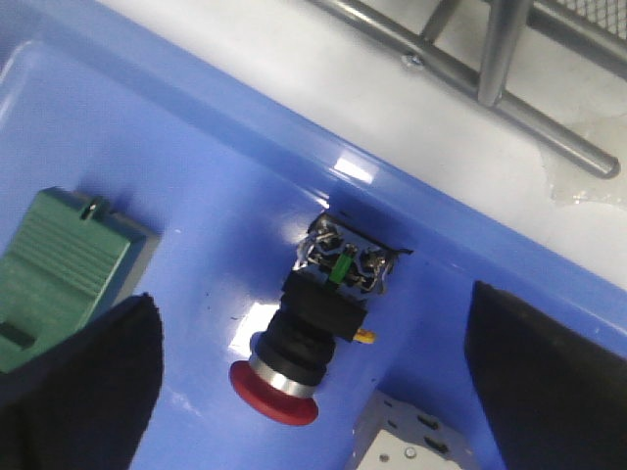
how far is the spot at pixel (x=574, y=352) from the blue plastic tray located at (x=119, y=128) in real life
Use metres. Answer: Looks like 0.199m.
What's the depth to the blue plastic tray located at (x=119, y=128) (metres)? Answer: It's 0.217m away.
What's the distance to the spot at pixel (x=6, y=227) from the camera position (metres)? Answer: Around 0.220m.
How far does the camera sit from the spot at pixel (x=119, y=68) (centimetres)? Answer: Somewhere near 20.3cm.
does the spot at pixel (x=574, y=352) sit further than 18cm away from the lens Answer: No
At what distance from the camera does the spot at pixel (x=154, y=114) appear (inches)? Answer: Around 8.5in.
